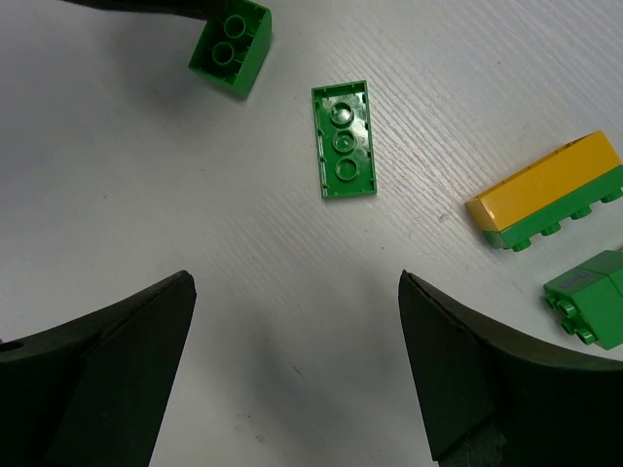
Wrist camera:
If you cut out the green two-stud lego at (587, 294) and the green brick at (235, 41) and pasted them in a row reversing their left-to-right order, which would be leftmost, the green two-stud lego at (587, 294) or the green brick at (235, 41)?
Answer:
the green two-stud lego
Is the green brick at (235, 41)'s center x pixel coordinate greater than the yellow brick at (589, 156)'s?
Answer:
no
Sweeping upward from the bottom border of the picture, would the green brick at (235, 41) be reached before the yellow brick at (589, 156)?
Answer:
no
With y growing downward, would a filter keeping objects whose y is smaller than the y of the green brick at (235, 41) keep the yellow brick at (589, 156)?
Answer:
no
If a curtain were drawn across the photo starting from the left edge, would the yellow brick at (589, 156) be hidden before the centre is?
Answer:
no
